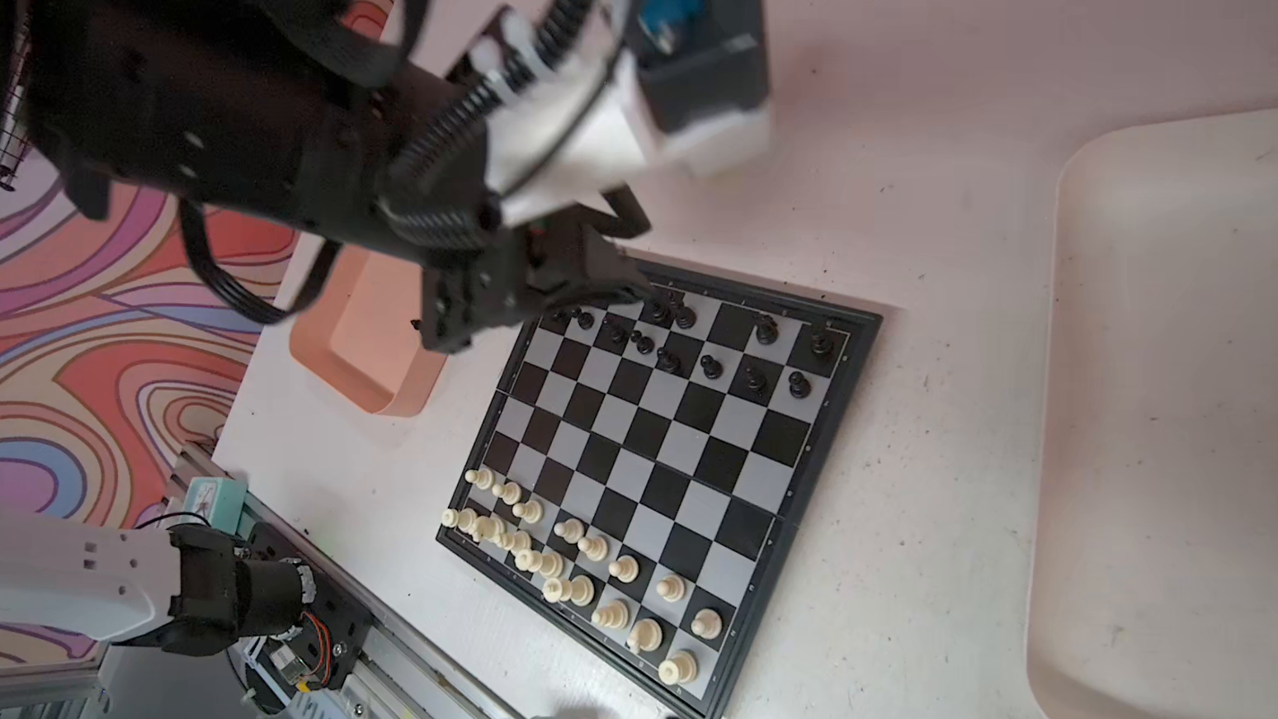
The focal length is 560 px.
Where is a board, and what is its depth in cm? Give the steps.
Pixel: (679, 457)
Edges: (575, 638), (719, 279)
Apparent size = √((719 - 575)² + (638 - 279)²) = 387 px
Actual size ≈ 24.7 cm
Distance = focal length × actual size / apparent size = 560 × 24.7 / 387 = 35.7 cm
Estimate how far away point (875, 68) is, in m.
0.378
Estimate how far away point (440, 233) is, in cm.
18.2
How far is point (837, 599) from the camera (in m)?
0.323
